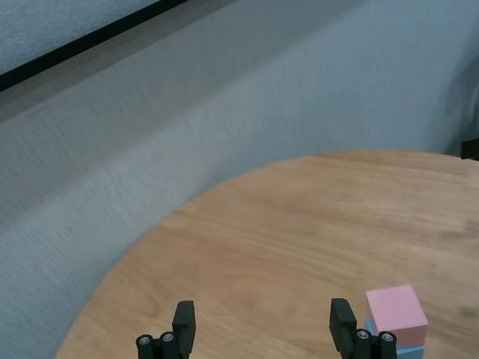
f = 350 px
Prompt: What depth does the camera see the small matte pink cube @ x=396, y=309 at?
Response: 22.3 cm

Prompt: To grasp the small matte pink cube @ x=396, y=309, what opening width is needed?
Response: 3.2 cm

